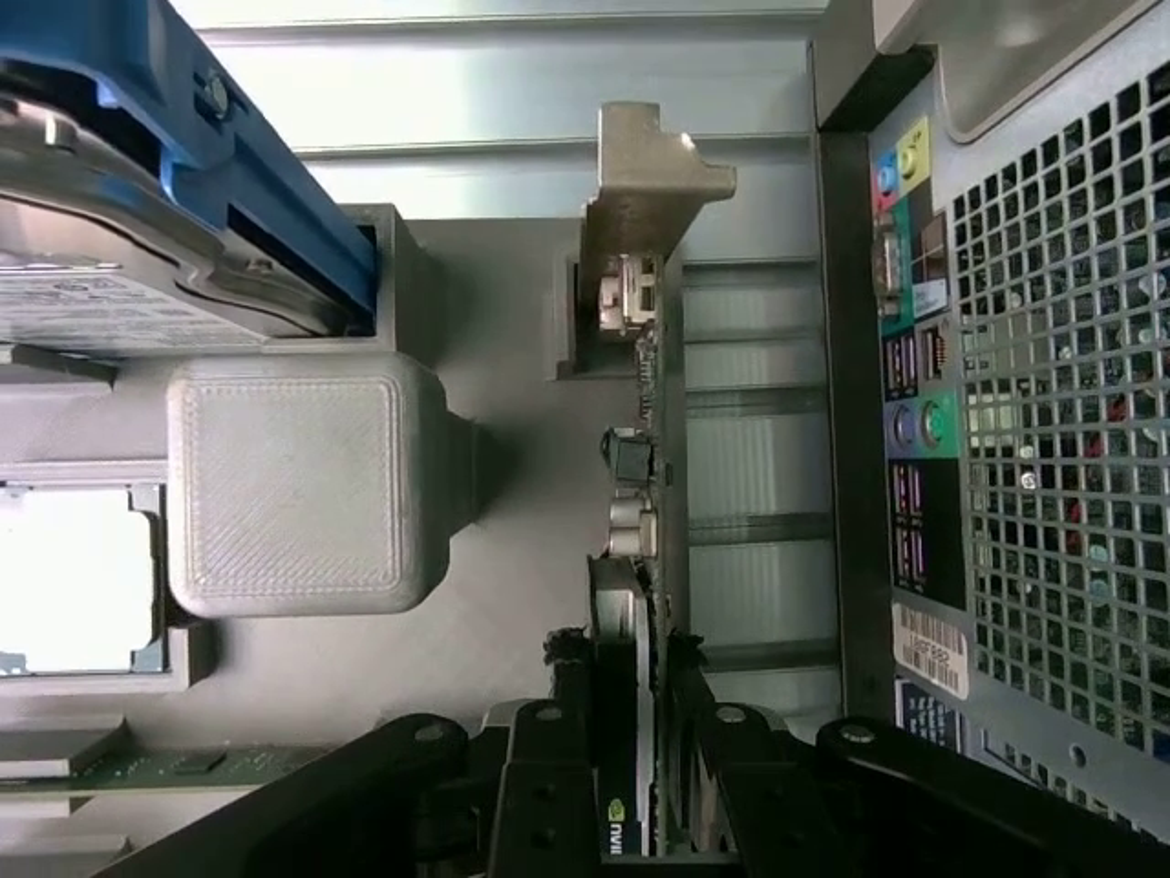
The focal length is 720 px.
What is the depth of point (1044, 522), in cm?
14.2
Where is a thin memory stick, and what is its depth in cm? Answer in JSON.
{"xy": [165, 760], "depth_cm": 20.2}
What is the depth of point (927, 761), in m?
0.09
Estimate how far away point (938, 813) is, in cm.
8.7
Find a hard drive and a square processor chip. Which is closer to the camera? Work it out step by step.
Hard drive: at (128, 236), depth ≈ 10.0 cm
Square processor chip: at (64, 577), depth ≈ 19.5 cm
Comparison: 10.0 < 19.5
Answer: hard drive
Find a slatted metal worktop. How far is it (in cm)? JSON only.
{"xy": [547, 83], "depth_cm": 22.5}
